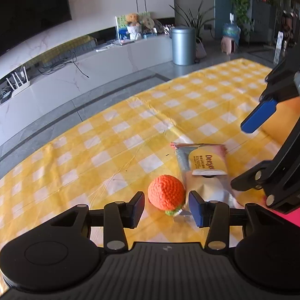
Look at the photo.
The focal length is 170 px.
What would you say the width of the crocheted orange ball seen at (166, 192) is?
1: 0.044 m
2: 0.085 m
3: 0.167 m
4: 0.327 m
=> 1
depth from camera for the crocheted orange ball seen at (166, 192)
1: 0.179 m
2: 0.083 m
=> 1
